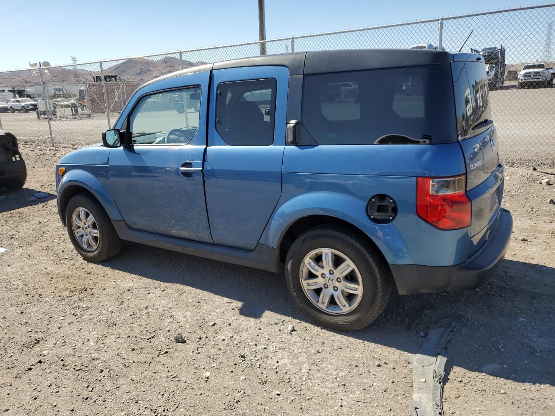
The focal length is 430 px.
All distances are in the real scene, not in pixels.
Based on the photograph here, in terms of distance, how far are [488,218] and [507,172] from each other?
179 inches

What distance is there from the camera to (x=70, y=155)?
4.83 metres

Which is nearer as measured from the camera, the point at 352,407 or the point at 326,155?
the point at 352,407

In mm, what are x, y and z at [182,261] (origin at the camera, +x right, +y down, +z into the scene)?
(-1061, 604, 4770)

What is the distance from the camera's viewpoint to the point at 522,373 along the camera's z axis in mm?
2715

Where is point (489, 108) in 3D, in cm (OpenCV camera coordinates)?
(176, -83, 352)

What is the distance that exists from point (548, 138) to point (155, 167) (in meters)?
9.18

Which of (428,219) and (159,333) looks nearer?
(428,219)

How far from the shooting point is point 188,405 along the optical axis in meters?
2.59

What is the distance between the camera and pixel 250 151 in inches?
135

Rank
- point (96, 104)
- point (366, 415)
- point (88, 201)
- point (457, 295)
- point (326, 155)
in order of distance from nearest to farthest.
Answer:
point (366, 415) < point (326, 155) < point (457, 295) < point (88, 201) < point (96, 104)

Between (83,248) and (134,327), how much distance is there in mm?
1848

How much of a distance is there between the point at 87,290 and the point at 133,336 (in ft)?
3.71

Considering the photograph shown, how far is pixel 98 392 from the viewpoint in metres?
2.74

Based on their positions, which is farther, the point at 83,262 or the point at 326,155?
the point at 83,262

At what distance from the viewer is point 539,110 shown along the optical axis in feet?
44.4

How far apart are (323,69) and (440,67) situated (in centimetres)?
82

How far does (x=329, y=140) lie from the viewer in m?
3.09

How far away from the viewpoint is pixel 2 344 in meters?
3.34

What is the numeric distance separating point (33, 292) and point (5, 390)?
159cm

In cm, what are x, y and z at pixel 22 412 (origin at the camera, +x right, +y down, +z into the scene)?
(-155, 125, 259)

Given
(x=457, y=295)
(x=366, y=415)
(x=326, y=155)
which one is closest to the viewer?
(x=366, y=415)

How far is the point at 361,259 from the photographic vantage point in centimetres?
299
